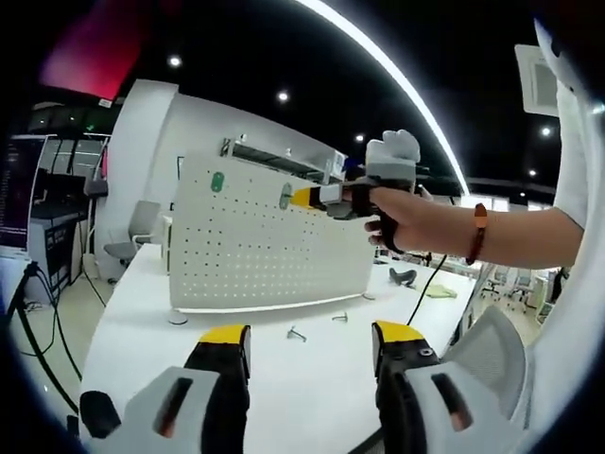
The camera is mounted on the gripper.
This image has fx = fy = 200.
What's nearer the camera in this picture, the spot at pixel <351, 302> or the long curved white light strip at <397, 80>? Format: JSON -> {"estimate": "spot at pixel <351, 302>"}
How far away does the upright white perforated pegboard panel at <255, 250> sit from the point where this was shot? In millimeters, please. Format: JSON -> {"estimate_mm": 487}
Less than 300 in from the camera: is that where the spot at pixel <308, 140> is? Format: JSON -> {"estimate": true}
